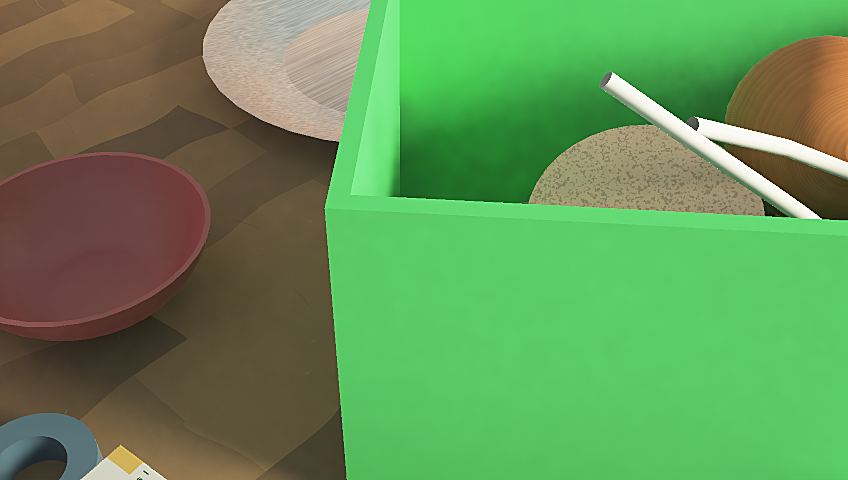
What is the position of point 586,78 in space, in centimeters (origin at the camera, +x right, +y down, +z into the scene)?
(8.5, -8.4, 45.6)

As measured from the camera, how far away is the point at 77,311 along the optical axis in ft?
1.51

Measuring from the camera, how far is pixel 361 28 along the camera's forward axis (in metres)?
0.68

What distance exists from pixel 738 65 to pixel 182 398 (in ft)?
1.07

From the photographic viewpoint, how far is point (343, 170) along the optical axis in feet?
0.94

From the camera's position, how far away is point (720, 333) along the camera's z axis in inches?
11.77

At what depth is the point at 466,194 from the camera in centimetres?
51.4

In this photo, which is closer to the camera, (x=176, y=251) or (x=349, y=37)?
(x=176, y=251)

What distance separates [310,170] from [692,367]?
312mm

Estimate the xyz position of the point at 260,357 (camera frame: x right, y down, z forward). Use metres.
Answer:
(-0.083, 0.060, 0.445)

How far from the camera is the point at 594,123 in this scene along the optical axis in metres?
0.47

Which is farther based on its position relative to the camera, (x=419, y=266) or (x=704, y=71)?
(x=704, y=71)

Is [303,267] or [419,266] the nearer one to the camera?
[419,266]

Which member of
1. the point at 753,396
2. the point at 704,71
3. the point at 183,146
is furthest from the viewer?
the point at 183,146

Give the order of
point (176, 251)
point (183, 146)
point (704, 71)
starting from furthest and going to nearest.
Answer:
point (183, 146) → point (176, 251) → point (704, 71)

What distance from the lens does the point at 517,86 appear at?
0.46 meters

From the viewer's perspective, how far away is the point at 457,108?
0.47 m

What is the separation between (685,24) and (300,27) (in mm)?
342

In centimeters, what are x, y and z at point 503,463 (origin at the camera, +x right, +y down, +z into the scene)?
(3.3, 9.3, 36.1)

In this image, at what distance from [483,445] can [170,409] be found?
6.35 inches

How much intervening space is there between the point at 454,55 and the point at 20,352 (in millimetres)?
270

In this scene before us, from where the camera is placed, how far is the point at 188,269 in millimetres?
434

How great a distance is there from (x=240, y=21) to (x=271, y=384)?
0.34 m
